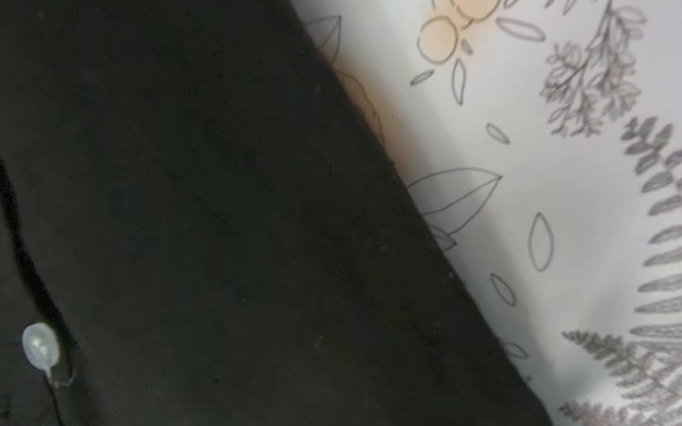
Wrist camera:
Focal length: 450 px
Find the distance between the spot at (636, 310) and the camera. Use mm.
About 94 mm.
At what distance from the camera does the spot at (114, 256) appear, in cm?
About 11.0 cm.
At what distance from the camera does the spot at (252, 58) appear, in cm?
About 9.6 cm.
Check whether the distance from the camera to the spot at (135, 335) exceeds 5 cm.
Yes.
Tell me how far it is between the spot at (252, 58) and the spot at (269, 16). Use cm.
About 0.9 cm.
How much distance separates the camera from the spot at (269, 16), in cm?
About 9.5 cm.
